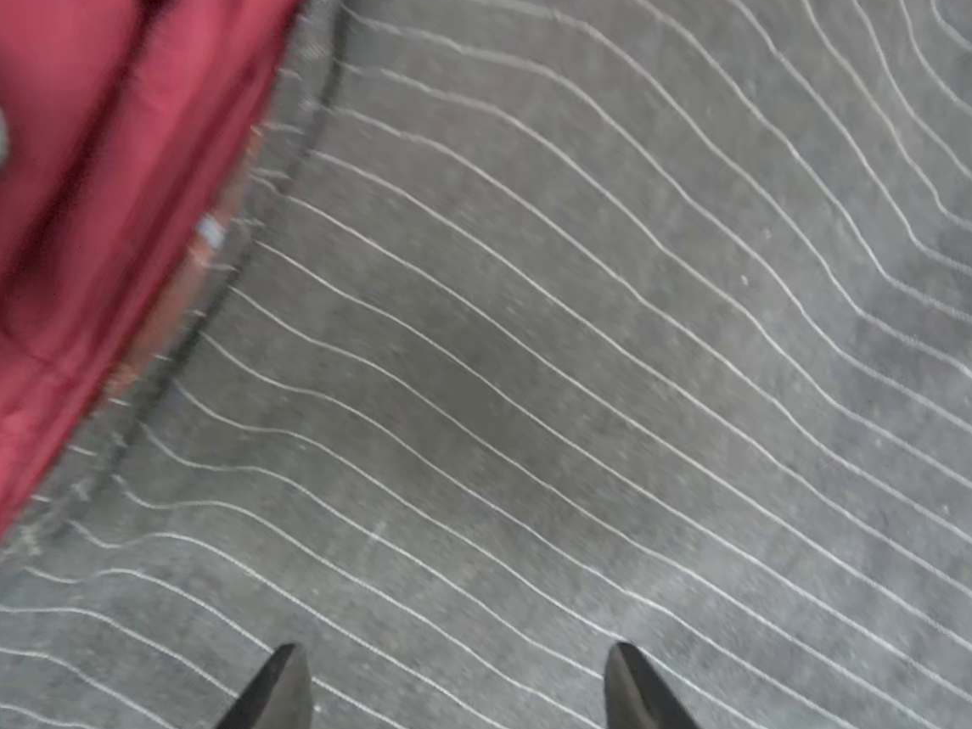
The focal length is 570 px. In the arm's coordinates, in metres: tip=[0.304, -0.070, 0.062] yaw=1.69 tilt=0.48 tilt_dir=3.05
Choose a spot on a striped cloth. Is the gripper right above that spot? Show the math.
Striped cloth: at (735, 331)
Spot straight below the gripper: (428, 563)
Error right in the image ≈ 0.080 m
Error up in the image ≈ 0.057 m
Image right, in the arm's axes = (cos(yaw), sin(yaw)) = (cos(1.69), sin(1.69)) = (-0.119, 0.993)
Image up, in the arm's axes = (-sin(yaw), cos(yaw)) = (-0.993, -0.119)
Move = error right × image right + error up × image up = 0.080 × (-0.119, 0.993) + 0.057 × (-0.993, -0.119) = (-0.066, 0.073) m
Target = tip + move = (0.304, -0.070) + (-0.066, 0.073) = (0.238, 0.003) m
Distance to move = √((-0.066)² + 0.073²) = 0.098 m
Lined up (within 0.02 m)? 0.098 ≥ 0.02, so no
